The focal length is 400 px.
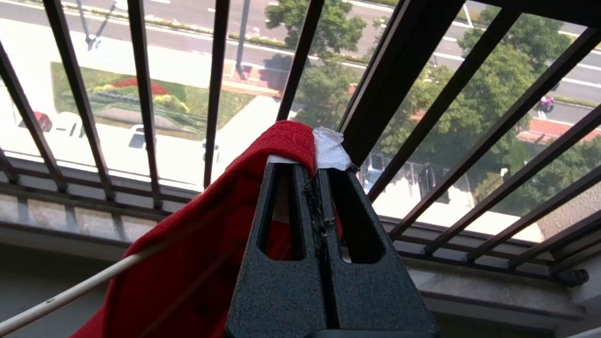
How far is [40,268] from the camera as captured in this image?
1228 millimetres

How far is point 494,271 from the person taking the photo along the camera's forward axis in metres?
1.227

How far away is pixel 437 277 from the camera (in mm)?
1187

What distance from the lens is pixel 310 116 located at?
0.886 meters

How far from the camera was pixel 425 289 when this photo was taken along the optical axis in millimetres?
1160

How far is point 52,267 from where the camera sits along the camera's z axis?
4.061 ft

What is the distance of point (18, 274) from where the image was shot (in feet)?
3.959

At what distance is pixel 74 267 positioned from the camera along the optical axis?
4.108ft
